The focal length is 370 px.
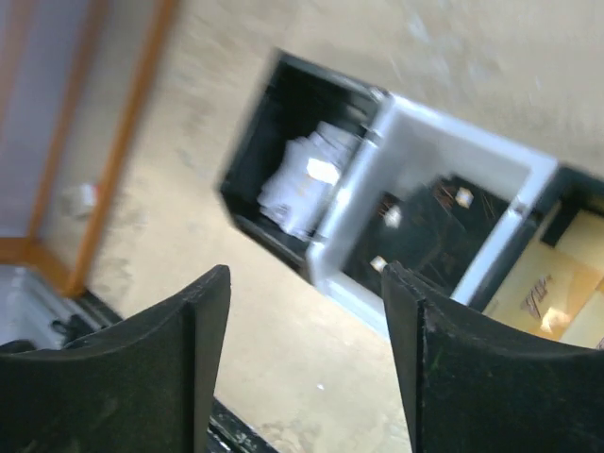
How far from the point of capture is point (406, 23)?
0.355 m

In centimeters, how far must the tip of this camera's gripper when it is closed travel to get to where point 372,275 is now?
19.9

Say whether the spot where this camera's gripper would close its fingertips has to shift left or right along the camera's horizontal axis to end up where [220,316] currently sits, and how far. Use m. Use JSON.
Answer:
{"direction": "left", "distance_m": 0.031}

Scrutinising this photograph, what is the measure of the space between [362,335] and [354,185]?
158mm

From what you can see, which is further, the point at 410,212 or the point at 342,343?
the point at 342,343

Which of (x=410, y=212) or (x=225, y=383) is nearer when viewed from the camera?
(x=410, y=212)

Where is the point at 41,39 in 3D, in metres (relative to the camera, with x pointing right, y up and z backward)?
(-0.392, 0.282, -0.537)

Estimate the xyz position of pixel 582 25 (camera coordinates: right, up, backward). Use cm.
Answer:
(21.4, 16.1, -28.5)

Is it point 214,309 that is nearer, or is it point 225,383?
point 214,309

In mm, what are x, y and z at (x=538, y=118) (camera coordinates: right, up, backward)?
(187, 92, -298)

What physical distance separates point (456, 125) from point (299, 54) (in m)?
0.231

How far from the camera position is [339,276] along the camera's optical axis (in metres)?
0.344

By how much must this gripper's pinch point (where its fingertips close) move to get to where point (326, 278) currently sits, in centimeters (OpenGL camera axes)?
(1.7, -2.7, -18.3)

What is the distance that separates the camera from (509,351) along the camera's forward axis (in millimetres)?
62

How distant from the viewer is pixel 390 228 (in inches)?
12.99

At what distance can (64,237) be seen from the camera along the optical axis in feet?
2.072

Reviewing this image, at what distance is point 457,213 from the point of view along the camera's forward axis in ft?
0.999

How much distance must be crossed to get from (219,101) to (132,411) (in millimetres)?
455

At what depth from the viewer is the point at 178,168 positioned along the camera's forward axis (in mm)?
501

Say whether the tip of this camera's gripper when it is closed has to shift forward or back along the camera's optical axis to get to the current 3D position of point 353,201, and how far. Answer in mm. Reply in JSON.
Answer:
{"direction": "forward", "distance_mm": 147}

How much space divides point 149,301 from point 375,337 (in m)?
0.333

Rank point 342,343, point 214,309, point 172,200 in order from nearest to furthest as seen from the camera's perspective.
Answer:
1. point 214,309
2. point 342,343
3. point 172,200

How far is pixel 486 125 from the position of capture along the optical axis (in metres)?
0.316

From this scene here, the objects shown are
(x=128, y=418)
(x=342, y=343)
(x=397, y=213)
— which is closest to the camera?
(x=128, y=418)

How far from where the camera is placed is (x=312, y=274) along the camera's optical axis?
33.0 cm

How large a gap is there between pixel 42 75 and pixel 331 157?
50.1cm
